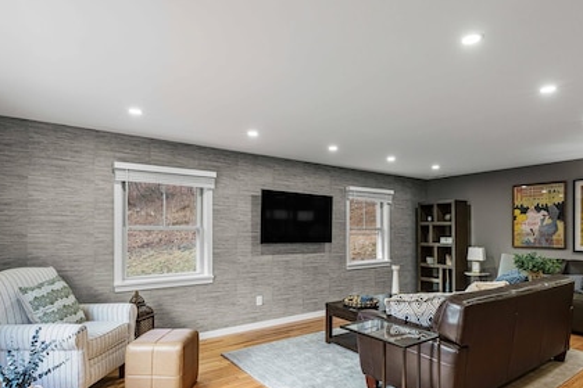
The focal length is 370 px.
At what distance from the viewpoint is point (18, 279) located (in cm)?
318

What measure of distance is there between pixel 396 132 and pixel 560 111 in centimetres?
144

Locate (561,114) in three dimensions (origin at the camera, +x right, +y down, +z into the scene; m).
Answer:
(2.39, -0.70, 3.19)

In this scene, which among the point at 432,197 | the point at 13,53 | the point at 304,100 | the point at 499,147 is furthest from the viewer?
the point at 432,197

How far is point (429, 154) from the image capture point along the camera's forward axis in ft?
16.1

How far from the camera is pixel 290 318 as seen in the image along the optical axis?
5.17 metres

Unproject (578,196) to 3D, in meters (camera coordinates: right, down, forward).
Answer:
(4.09, 0.04, 5.02)

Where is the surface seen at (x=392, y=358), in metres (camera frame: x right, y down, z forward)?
(0.76, 1.24, 2.64)

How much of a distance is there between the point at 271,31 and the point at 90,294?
3198 millimetres

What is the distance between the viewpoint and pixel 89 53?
2342mm

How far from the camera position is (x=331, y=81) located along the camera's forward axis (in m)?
2.64

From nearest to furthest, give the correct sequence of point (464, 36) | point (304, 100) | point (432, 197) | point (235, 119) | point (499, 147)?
point (464, 36) → point (304, 100) → point (235, 119) → point (499, 147) → point (432, 197)

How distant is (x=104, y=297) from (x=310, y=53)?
3.22 m

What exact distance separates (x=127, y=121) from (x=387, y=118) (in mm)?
2447

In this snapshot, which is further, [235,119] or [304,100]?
[235,119]

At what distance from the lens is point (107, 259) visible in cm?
394

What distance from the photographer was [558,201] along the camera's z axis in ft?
17.1

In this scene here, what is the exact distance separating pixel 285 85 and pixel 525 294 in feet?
7.90

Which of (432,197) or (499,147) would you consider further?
(432,197)

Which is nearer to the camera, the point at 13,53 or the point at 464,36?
the point at 464,36

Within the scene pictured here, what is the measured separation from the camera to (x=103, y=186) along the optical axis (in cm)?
400

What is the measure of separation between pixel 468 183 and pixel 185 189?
15.9 ft

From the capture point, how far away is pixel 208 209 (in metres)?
4.63
